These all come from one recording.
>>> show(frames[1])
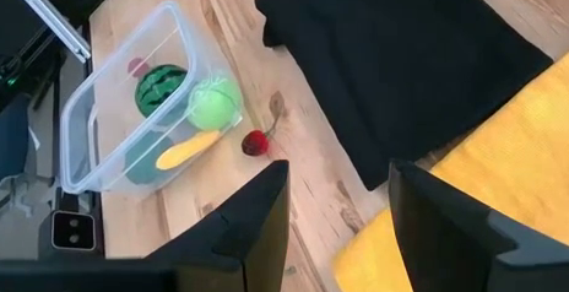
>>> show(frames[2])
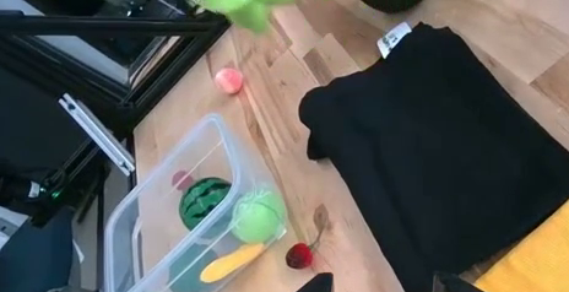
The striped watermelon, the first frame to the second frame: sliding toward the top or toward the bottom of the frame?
toward the bottom
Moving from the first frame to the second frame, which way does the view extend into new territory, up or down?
up
